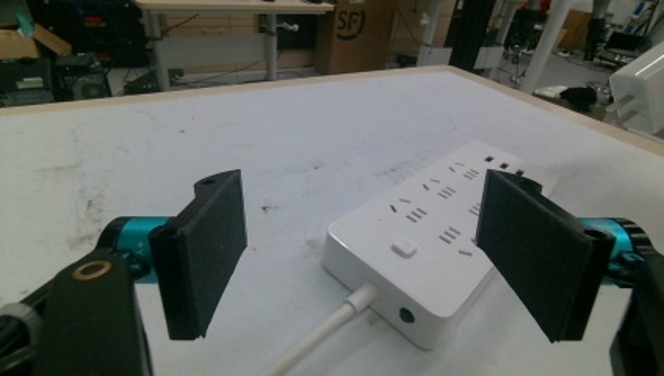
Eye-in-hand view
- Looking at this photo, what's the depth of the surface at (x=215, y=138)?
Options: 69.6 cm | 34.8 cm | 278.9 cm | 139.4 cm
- 34.8 cm
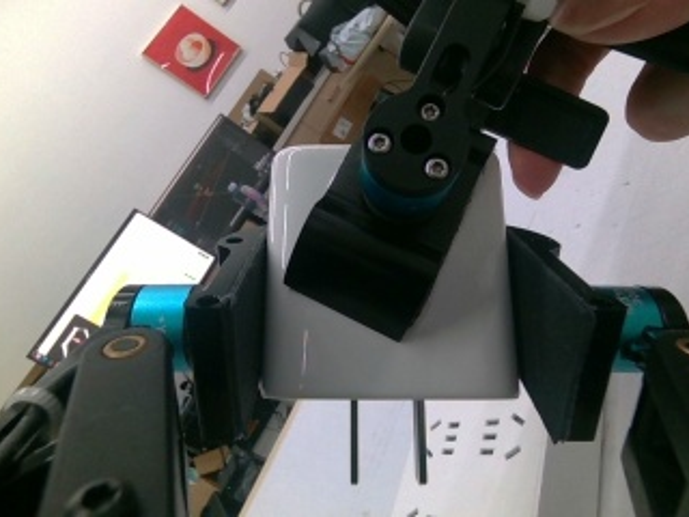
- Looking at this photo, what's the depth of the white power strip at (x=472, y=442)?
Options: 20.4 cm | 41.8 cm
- 20.4 cm
